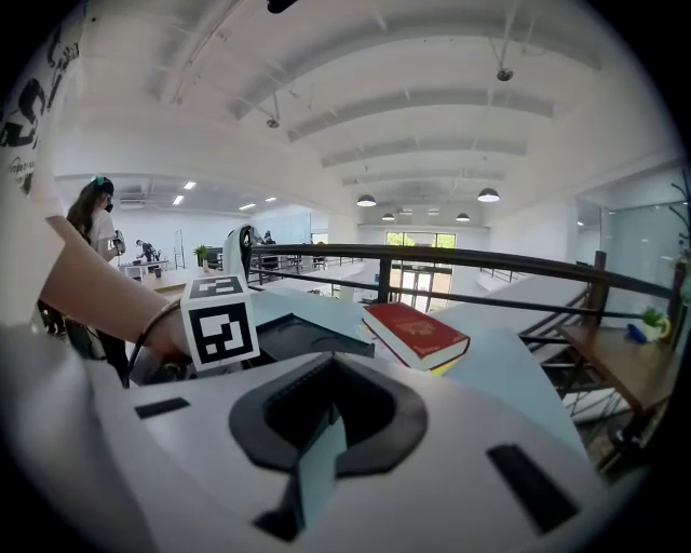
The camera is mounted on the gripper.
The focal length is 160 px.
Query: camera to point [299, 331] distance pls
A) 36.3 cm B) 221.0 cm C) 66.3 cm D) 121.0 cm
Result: A)
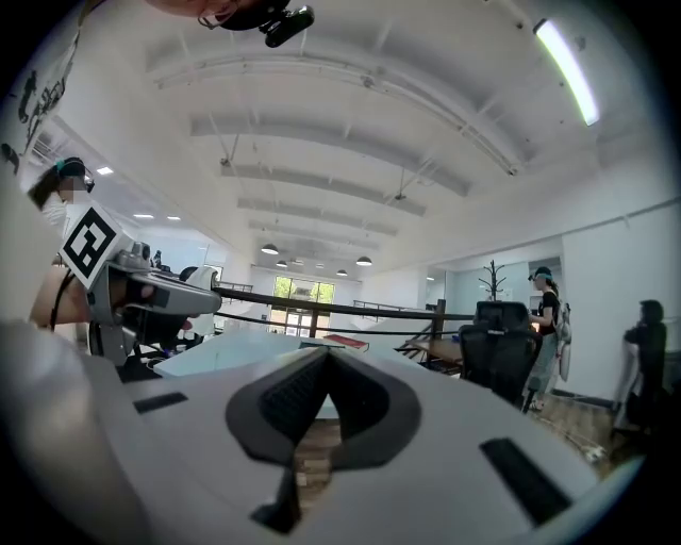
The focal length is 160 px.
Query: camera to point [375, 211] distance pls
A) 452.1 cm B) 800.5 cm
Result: A)
